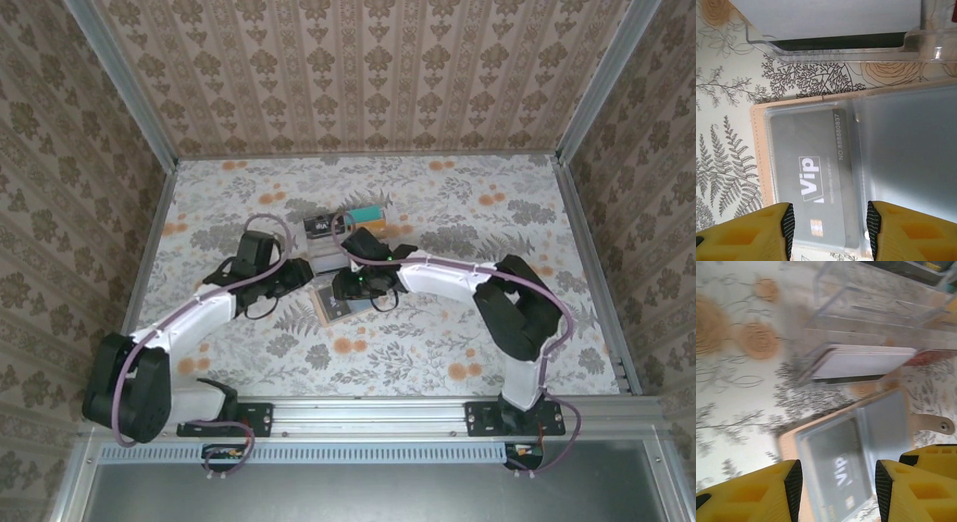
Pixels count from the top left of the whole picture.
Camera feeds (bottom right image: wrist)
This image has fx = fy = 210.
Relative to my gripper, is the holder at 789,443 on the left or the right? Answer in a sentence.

Aligning the TCP with the holder at 789,443 requires a shift to the left.

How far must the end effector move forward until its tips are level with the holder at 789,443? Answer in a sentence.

The holder at 789,443 lies ahead of the gripper tips, along the gripper axis, by 63 mm.

